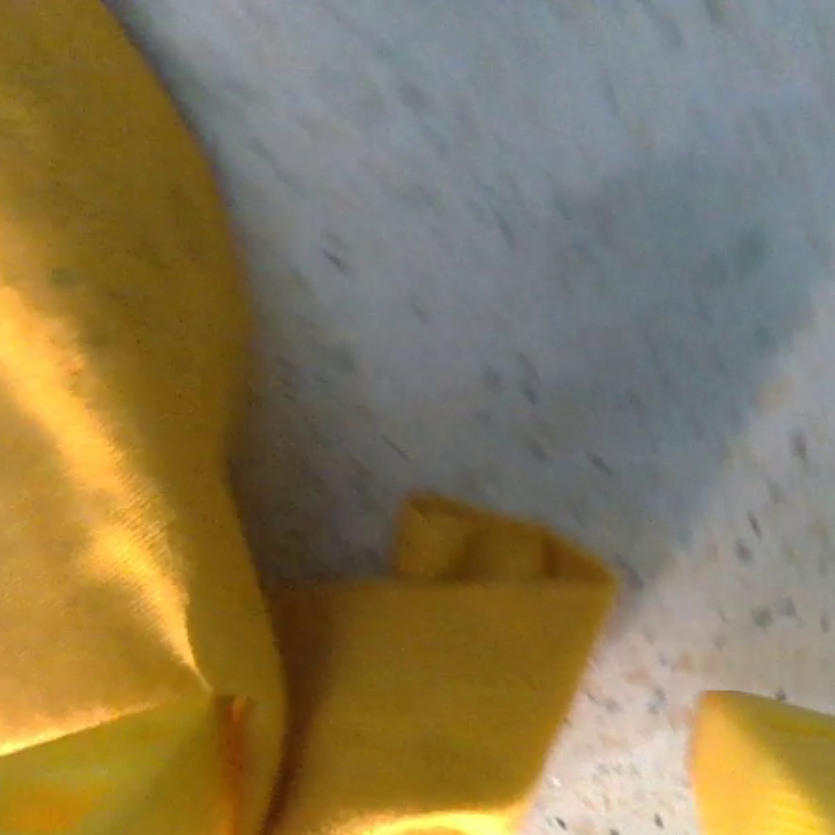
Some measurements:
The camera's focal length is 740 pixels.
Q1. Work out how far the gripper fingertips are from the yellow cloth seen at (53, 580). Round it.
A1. 6 cm

